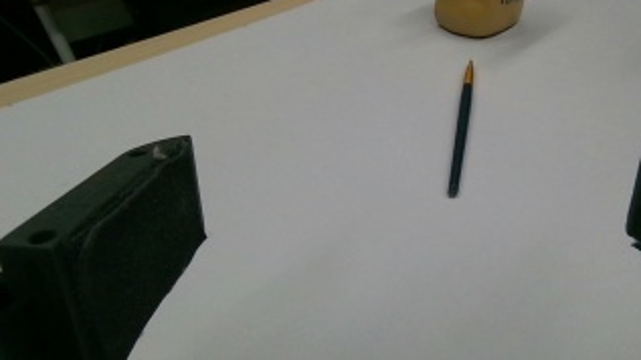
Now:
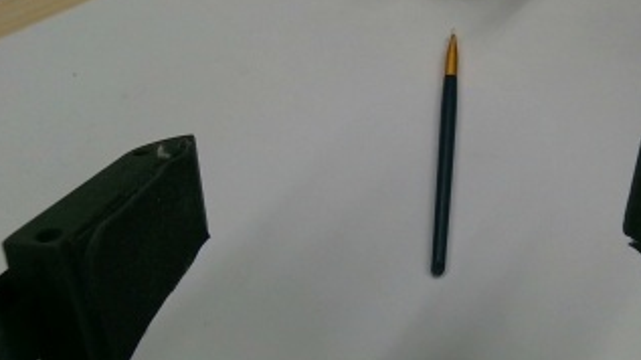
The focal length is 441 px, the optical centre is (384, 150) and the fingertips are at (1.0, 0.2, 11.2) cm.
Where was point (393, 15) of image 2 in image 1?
[425, 52]
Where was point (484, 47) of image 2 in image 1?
[496, 76]
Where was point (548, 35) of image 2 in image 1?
[547, 65]
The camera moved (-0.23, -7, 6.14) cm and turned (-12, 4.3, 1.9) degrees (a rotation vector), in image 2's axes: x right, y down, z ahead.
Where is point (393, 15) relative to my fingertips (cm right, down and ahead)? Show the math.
Same point in image 1: (425, 52)
Lens distortion: small
Corrected for the turn = (425, 52) rotated by (12, -4.3, -1.9) degrees = (388, -52)
Shift in y = -52 − 15 = -67 px
Pixels from centre = -52 − 150 = -202 px
Depth = (focal length × move down − pixels from centre × move ahead) ÷ shift = (441 × (-7) − (-202) × 6.14) ÷ (-67) = (-3087 − (-1240.28)) ÷ (-67) = -1846.72 ÷ (-67) = 27.6 cm
Right of the camera = (x − centre x) × depth ÷ focal length = (393 − 384) × 27.6 ÷ 441 = 0.6 cm
Down from the camera = (y − centre y) × depth ÷ focal length = (15 − 150) × 27.6 ÷ 441 = -8.4 cm
From the fingertips = (right, down, depth) − fingertips = (0.6, -8.4, 27.6) − (1.0, 0.2, 11.2) = (-0.4, -8.6, 16.4) cm
Between the fingers? no
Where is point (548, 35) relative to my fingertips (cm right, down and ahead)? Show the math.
Same point in image 1: (547, 65)
Lens distortion: small
Corrected for the turn = (547, 65) rotated by (12, -4.3, -1.9) degrees = (515, -38)
Shift in y = -38 − 35 = -73 px
Pixels from centre = -38 − 150 = -188 px
Depth = (focal length × move down − pixels from centre × move ahead) ÷ shift = (441 × (-7) − (-188) × 6.14) ÷ (-73) = (-3087 − (-1154.32)) ÷ (-73) = -1932.68 ÷ (-73) = 26.5 cm
Right of the camera = (x − centre x) × depth ÷ focal length = (548 − 384) × 26.5 ÷ 441 = 9.9 cm
Down from the camera = (y − centre y) × depth ÷ focal length = (35 − 150) × 26.5 ÷ 441 = -6.9 cm
From the fingertips = (right, down, depth) − fingertips = (9.9, -6.9, 26.5) − (1.0, 0.2, 11.2) = (8.9, -7.1, 15.3) cm
Between the fingers? no
